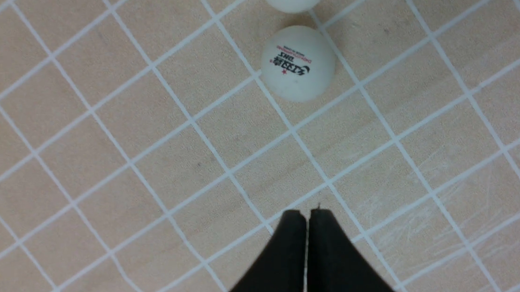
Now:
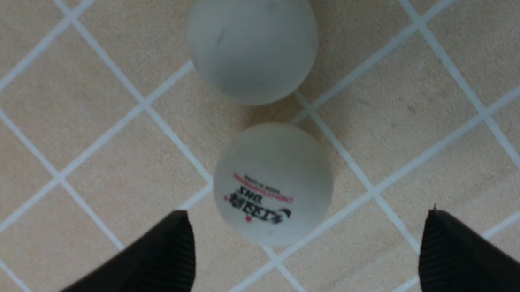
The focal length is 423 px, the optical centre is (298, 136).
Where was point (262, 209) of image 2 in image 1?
[293, 65]
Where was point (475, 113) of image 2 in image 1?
[425, 35]
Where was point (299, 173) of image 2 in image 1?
[316, 47]
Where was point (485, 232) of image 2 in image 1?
[429, 115]
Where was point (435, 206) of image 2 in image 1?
[398, 96]
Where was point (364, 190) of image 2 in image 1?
[353, 83]
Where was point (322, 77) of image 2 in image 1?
[331, 6]
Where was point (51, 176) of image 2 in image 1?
[146, 64]
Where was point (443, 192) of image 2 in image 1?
[404, 88]
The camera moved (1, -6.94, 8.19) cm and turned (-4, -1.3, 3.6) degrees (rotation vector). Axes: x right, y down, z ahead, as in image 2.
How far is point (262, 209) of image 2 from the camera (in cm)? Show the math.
Same point in image 1: (293, 65)
Lens distortion: small
With the camera's turn undone = (293, 65) rotated by (4, 1.3, -3.6) degrees = (297, 34)
Parallax in y = 34 - 209 = -175 px
Pixels from centre = 34 - 136 = -102 px
Depth = (focal length × move down - pixels from centre × move ahead) / parallax = (423 × (-6.94) - (-102) × 8.19) / (-175) = (-2935.62 - (-835.38)) / (-175) = -2100.24 / (-175) = 12.0 cm
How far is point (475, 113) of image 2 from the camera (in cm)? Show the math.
Same point in image 1: (425, 35)
Lens distortion: small
With the camera's turn undone = (425, 35) rotated by (4, 1.3, -3.6) degrees = (430, -6)
Parallax in y = -6 - 113 = -119 px
Pixels from centre = -6 - 136 = -142 px
Depth = (focal length × move down - pixels from centre × move ahead) / parallax = (423 × (-6.94) - (-142) × 8.19) / (-119) = (-2935.62 - (-1162.98)) / (-119) = -1772.64 / (-119) = 14.9 cm
